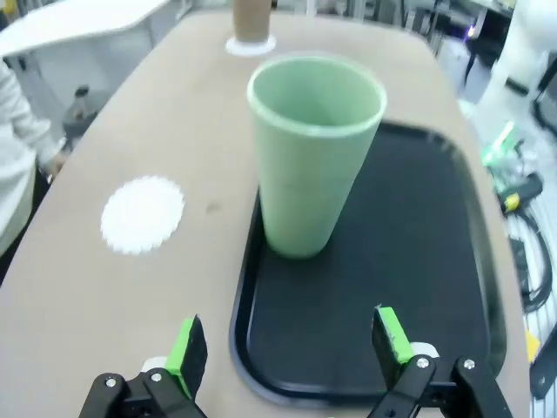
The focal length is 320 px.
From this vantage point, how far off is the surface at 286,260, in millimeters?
293mm
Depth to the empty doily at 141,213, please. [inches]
12.7in
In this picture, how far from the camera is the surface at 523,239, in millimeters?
481mm
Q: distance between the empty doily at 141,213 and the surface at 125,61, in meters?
2.568m
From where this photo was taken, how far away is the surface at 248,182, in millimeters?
350mm
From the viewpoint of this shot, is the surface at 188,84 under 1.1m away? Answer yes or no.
yes
